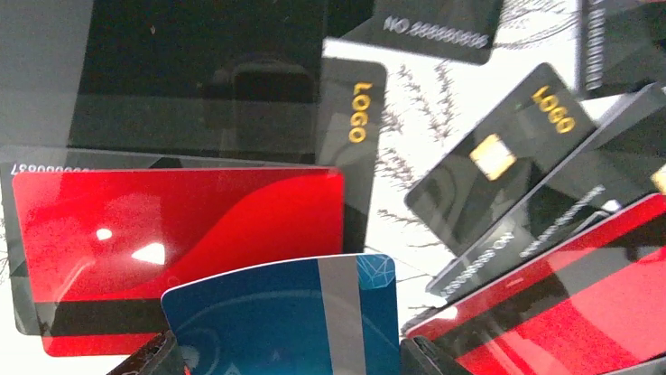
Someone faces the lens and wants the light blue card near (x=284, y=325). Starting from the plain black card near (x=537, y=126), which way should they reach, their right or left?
right
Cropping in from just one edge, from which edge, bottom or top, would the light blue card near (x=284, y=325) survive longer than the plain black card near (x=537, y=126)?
top
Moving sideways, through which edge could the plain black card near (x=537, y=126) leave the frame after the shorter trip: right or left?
right
